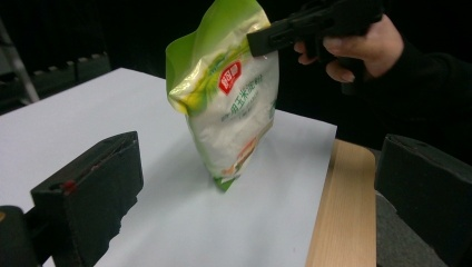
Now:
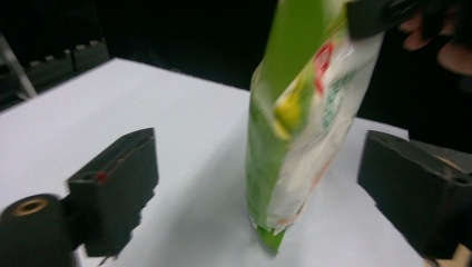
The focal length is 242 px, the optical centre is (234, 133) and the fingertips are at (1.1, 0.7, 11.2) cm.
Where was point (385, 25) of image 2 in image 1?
[272, 47]
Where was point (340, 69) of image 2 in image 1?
[249, 75]
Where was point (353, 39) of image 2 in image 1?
[254, 56]
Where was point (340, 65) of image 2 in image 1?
[249, 73]
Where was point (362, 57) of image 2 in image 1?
[263, 67]
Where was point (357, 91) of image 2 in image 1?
[271, 88]
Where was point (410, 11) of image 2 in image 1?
[286, 40]
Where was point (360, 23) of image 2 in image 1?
[256, 46]
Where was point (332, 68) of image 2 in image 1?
[243, 75]
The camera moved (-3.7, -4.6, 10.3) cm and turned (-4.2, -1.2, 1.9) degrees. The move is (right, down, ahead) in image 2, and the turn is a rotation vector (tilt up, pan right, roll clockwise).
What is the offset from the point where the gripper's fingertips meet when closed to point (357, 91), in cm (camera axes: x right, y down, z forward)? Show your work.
Match in image 1: (271, 88)
Lens distortion: small
Without the rotation = (271, 88) rotated by (4.2, 1.2, -1.9) degrees = (275, 68)
Shift in x = 275 - 357 = -82 px
Pixels from centre = 275 - 234 = 41 px
Depth = (focal length * move right - pixels from centre * move ahead) / shift = (242 * (-3.7) - 41 * 10.3) / (-82) = (-895.4 - 422.3) / (-82) = -1317.7 / (-82) = 16.1 cm
Right of the camera = (x - centre x) * depth / focal length = (357 - 234) * 16.1 / 242 = 8.2 cm
Down from the camera = (y - centre y) * depth / focal length = (91 - 133) * 16.1 / 242 = -2.8 cm
From the fingertips = (right, down, depth) - fingertips = (8.2, -2.8, 16.1) - (1.1, 0.7, 11.2) = (7.1, -3.5, 4.9) cm
Would the fingertips close on that exact spot? no
